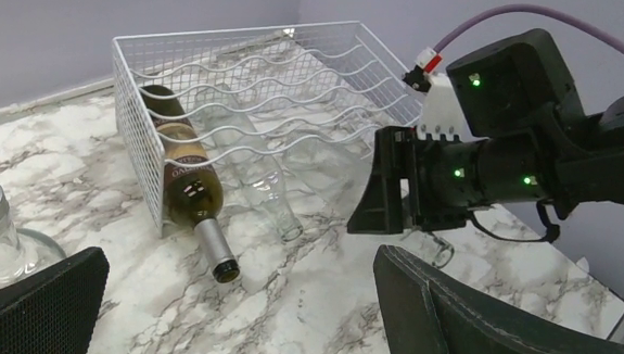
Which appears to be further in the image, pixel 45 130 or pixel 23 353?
pixel 45 130

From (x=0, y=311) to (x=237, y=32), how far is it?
2.746ft

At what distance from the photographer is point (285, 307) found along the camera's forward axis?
20.88 inches

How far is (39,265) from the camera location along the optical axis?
328mm

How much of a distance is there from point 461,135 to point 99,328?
415mm

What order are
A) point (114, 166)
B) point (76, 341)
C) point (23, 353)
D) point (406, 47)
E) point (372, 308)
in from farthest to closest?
point (406, 47), point (114, 166), point (372, 308), point (76, 341), point (23, 353)

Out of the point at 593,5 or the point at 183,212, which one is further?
the point at 593,5

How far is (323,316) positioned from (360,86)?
0.493 meters

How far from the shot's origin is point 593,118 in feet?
1.194

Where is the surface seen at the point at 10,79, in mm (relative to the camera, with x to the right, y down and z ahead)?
(-421, -136, 616)

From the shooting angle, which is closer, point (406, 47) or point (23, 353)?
point (23, 353)

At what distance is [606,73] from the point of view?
25.32 inches

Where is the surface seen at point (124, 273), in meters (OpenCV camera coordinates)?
(-0.211, 0.107, 0.502)

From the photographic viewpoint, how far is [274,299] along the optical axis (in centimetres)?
53.3

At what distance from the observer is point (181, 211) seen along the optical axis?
522mm

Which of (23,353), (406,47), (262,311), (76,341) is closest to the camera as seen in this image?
(23,353)

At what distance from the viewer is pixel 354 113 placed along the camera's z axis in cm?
82.1

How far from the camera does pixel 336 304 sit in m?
0.551

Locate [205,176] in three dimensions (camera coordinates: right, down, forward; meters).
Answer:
(-0.124, -0.001, 0.536)

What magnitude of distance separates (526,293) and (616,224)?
18.3 cm

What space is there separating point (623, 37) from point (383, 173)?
38.9 cm

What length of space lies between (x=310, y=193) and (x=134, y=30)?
14.83 inches

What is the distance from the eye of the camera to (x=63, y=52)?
25.59 inches
